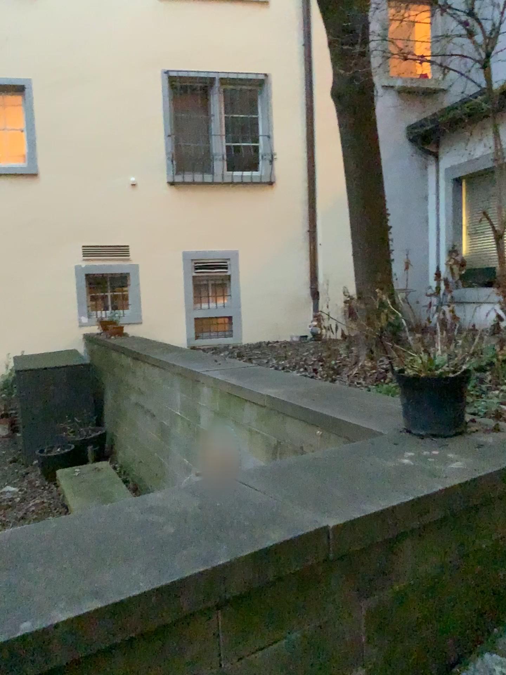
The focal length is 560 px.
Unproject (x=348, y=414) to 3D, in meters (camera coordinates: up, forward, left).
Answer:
(-0.37, 2.46, -0.42)

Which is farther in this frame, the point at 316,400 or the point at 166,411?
the point at 166,411

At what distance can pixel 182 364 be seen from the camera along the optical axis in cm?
419

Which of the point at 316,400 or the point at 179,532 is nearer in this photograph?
the point at 179,532

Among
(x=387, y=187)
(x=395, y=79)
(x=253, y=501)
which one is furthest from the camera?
(x=387, y=187)

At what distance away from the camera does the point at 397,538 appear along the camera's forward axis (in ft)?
4.76

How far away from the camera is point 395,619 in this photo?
1.45m

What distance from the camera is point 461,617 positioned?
1.58m

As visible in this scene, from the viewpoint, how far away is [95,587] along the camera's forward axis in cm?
104

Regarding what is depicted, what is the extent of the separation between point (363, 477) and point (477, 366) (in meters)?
0.68

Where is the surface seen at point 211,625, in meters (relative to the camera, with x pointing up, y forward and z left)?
(-0.60, 1.14, 0.08)

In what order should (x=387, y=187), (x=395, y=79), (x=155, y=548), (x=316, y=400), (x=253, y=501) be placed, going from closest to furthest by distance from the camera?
1. (x=155, y=548)
2. (x=253, y=501)
3. (x=316, y=400)
4. (x=395, y=79)
5. (x=387, y=187)

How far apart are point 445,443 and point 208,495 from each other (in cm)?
88

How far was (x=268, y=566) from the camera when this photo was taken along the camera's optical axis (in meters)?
1.20

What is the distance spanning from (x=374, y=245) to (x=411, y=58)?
144cm

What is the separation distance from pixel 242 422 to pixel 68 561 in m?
2.12

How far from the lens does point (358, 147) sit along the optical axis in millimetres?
4672

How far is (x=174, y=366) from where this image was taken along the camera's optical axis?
427 centimetres

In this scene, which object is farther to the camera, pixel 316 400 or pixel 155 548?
pixel 316 400

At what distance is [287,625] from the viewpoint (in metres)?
1.25

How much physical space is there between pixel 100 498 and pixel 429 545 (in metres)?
3.68

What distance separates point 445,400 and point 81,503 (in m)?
3.55

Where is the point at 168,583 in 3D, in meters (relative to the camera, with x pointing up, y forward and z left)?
(-0.48, 1.06, 0.16)
